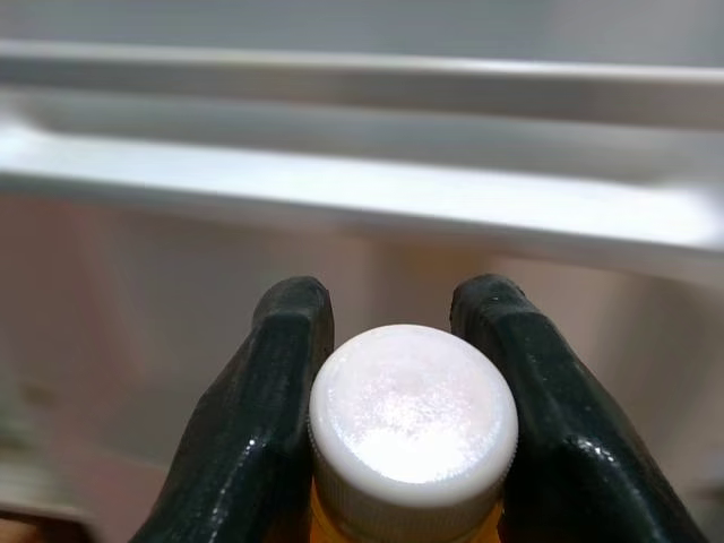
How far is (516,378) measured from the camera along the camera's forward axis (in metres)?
0.07

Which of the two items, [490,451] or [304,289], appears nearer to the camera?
[490,451]

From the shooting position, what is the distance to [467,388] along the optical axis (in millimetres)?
64

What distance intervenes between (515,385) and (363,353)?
2.2 cm

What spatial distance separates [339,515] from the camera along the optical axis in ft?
0.21

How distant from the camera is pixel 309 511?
6.6 centimetres

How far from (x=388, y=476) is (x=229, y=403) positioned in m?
0.02

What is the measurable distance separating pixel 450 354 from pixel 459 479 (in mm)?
18

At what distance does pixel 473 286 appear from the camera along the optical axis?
93mm

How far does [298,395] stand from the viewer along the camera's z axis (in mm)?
62

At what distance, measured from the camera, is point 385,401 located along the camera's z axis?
2.48 inches

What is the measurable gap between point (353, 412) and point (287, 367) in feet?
0.04

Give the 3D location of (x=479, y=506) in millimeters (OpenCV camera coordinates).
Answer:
(15, 31, 58)

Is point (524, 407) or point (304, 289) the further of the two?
point (304, 289)

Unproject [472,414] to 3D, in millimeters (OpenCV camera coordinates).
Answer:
(15, 20, 61)

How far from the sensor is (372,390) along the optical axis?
0.06 meters

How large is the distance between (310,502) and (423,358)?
0.03 metres

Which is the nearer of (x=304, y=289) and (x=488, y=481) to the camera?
(x=488, y=481)

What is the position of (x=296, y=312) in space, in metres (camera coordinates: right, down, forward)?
(-0.010, 0.008, 0.074)

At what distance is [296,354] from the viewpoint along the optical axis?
0.221 ft

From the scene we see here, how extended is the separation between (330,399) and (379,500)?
0.046ft
